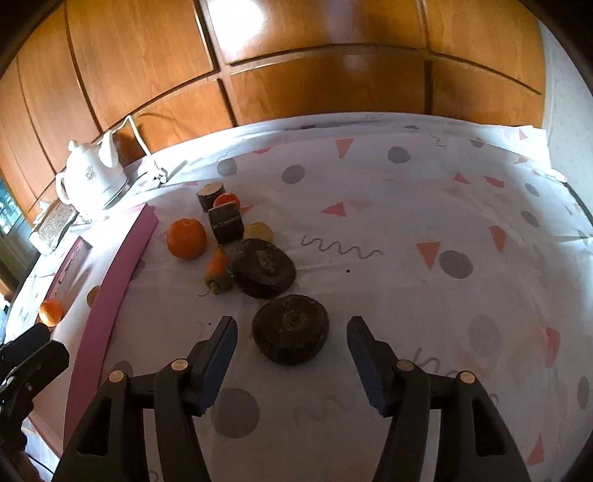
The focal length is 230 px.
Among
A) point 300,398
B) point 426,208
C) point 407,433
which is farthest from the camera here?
point 426,208

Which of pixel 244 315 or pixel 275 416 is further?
pixel 244 315

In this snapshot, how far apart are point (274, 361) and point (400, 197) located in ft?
0.64

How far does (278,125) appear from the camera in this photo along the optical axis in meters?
0.38

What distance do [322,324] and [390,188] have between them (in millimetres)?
174

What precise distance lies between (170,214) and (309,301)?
0.23 m

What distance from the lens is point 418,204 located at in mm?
199

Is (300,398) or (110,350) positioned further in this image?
(110,350)

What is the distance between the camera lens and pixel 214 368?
7.9 centimetres

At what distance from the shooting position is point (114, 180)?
368 mm

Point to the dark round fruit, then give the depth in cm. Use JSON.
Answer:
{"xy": [290, 333], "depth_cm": 11.9}

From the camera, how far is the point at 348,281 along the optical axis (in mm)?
158

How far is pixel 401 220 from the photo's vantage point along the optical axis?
189mm

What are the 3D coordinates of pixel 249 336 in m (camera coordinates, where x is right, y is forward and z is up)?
(-0.027, 0.142, -0.051)

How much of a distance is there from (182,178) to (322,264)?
282 millimetres

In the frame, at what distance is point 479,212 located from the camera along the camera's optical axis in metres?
0.18

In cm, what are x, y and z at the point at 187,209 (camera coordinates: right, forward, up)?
(-13.2, 26.2, 6.1)

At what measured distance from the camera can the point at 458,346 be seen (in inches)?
4.23
